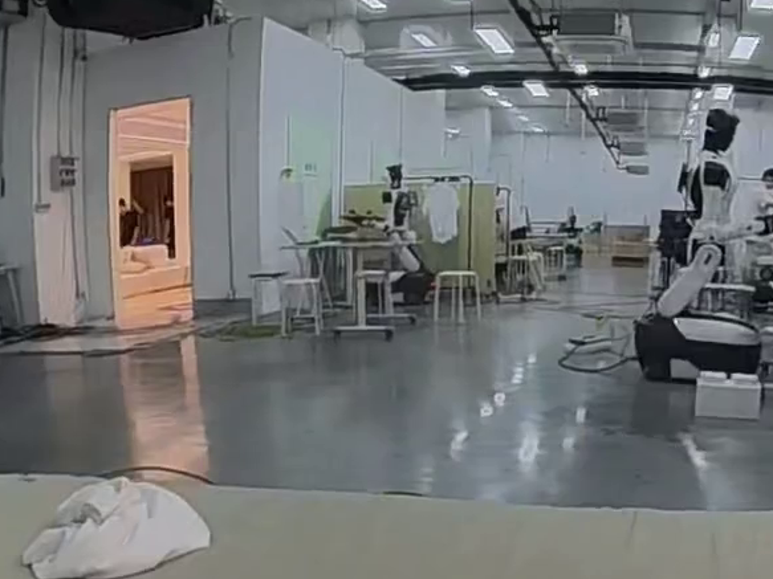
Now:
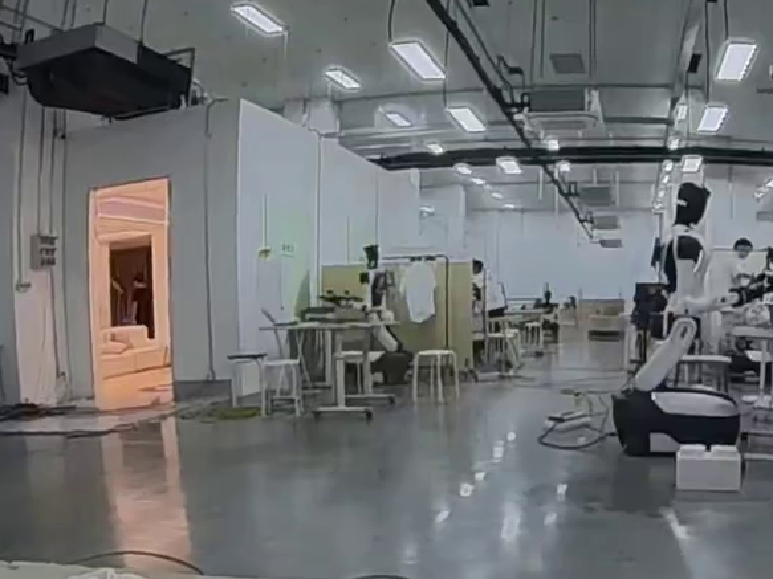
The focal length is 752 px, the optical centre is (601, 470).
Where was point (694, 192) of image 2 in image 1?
[723, 120]
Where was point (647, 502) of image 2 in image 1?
[666, 427]
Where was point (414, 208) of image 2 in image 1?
[439, 129]
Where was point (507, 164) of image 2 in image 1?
[534, 87]
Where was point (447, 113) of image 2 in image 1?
[475, 34]
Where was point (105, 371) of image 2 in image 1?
[124, 291]
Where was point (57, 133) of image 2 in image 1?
[78, 54]
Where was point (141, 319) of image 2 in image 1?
[161, 239]
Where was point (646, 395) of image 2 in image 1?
[668, 321]
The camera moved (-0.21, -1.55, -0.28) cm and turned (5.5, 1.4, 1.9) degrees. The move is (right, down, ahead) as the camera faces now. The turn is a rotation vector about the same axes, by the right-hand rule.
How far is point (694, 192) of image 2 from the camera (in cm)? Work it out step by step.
Match in image 1: (723, 120)
Lens distortion: too large to triangulate
Estimated depth ≈ 404.4 cm
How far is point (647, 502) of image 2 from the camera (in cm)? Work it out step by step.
Match in image 1: (666, 427)
Lens distortion: small
Corrected for the turn = (666, 427) rotated by (-5.5, -1.4, -1.9) degrees = (647, 497)
Disparity in y = 497 - 502 = -5 px, too small to triangulate
Estimated depth ≈ 332.7 cm
